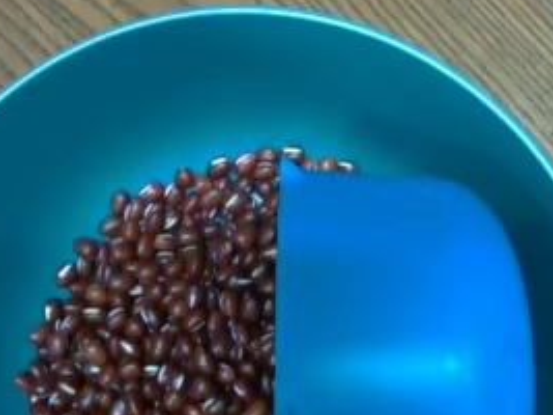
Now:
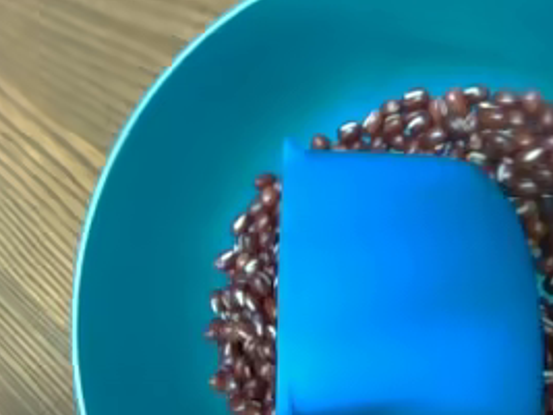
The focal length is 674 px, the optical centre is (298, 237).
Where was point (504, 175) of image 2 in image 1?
hidden
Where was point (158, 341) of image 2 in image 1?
out of view
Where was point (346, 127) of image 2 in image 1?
[218, 161]
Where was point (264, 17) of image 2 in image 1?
[185, 34]
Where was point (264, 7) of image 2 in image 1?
[189, 24]
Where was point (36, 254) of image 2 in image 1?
out of view
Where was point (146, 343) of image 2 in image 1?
out of view
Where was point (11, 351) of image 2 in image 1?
out of view
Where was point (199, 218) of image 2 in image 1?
[43, 203]
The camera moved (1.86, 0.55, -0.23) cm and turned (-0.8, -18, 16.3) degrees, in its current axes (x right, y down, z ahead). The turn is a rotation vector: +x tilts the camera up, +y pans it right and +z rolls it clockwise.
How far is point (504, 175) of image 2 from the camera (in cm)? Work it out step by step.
Same point in image 1: hidden, so can't triangulate
Depth: about 18.3 cm
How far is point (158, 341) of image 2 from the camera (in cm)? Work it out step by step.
Same point in image 1: out of view, so can't triangulate
Depth: about 19.1 cm
